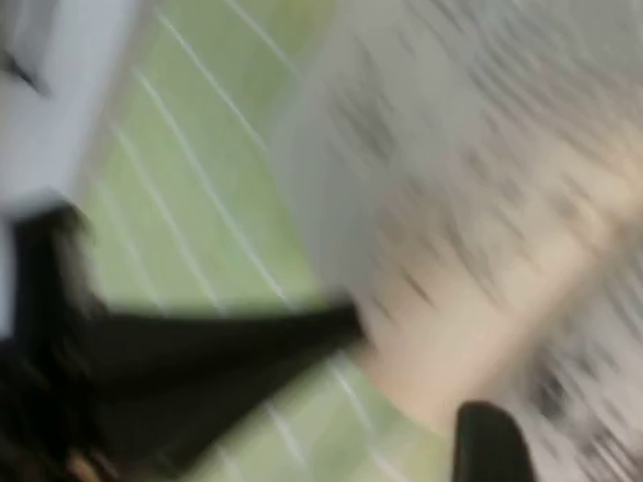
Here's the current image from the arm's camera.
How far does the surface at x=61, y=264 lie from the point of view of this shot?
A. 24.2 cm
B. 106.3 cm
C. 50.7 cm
A.
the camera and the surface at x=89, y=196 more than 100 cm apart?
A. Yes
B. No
B.
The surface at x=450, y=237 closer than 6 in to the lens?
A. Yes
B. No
B.
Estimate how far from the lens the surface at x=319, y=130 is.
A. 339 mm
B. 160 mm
A.
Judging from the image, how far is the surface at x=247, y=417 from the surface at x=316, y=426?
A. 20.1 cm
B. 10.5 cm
B.
